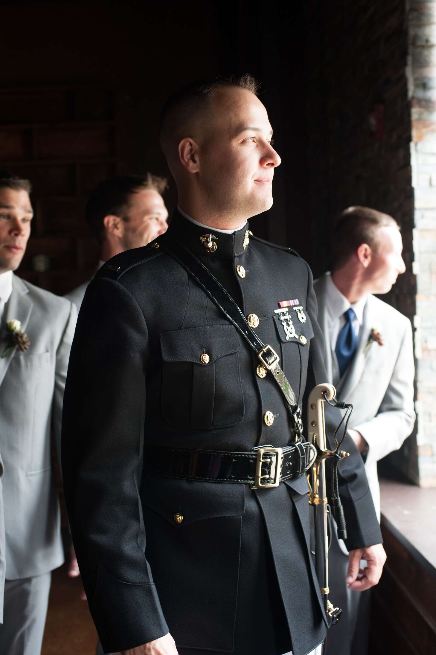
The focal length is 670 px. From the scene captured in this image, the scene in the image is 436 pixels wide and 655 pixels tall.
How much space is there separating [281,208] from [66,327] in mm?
2783

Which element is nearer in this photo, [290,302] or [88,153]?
[290,302]

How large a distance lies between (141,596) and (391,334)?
1636mm

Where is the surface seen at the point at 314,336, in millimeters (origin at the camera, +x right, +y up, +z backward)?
(232, -22, -1598)

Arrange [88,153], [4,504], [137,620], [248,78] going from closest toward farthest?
[137,620] → [248,78] → [4,504] → [88,153]

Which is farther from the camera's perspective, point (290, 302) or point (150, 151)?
point (150, 151)

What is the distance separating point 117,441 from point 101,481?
0.08 m

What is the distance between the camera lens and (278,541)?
53.4 inches

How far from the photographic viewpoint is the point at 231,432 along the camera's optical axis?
1.34 meters

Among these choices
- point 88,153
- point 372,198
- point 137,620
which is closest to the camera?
point 137,620

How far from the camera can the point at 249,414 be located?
53.2 inches

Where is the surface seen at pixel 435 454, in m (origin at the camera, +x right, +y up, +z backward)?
(0.94, -0.55, -2.88)

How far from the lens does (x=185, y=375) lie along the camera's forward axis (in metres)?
1.33

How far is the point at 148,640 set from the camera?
1.20 m

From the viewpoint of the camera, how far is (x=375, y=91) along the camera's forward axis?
326cm

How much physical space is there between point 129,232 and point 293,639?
6.08 ft

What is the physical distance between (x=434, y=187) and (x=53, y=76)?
3916mm

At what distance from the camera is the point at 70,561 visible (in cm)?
282

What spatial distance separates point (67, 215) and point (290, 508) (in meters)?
4.67

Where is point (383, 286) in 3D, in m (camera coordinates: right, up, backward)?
(0.65, 0.16, -2.62)

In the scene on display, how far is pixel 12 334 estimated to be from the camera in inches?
90.7

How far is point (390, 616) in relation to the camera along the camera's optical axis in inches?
104

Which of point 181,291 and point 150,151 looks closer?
point 181,291
